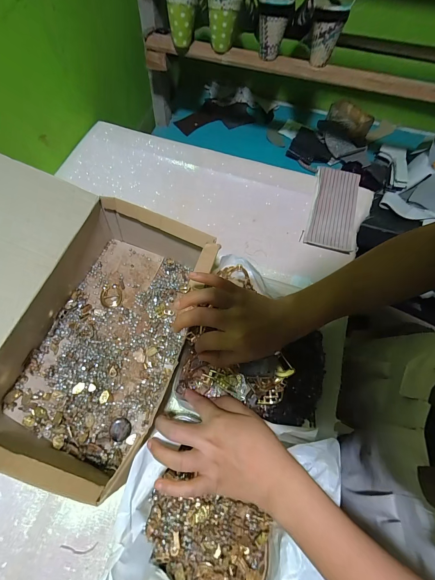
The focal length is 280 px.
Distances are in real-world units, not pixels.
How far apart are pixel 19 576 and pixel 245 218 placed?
58.1cm

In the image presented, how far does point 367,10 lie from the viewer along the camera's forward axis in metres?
0.599

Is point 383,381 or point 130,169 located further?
point 130,169

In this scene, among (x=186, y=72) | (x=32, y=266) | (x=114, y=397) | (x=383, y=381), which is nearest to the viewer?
(x=32, y=266)

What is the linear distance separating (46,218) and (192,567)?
44.8cm

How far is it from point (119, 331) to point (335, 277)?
31.5 centimetres

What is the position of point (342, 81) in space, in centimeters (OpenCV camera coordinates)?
(24.1, -41.2, 55.7)

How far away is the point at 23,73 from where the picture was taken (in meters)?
0.414

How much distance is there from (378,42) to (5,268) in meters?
0.880

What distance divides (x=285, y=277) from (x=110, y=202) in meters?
0.311

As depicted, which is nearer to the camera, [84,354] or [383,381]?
[84,354]

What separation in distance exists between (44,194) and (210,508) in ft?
1.461

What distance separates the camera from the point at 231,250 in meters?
0.509

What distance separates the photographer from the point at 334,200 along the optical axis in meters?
0.543

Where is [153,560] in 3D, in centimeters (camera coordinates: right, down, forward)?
(-7.0, 28.5, 30.3)

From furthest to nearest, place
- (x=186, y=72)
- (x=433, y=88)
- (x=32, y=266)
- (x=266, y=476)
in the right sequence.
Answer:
1. (x=186, y=72)
2. (x=433, y=88)
3. (x=32, y=266)
4. (x=266, y=476)

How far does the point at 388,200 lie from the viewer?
724 mm

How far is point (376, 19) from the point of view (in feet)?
2.056

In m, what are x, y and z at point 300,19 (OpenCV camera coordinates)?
(0.164, -0.548, 0.562)

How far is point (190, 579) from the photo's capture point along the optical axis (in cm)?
30.0

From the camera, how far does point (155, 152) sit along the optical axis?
1.874 feet

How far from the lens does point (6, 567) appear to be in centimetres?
31.0

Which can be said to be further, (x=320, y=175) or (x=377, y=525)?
(x=320, y=175)
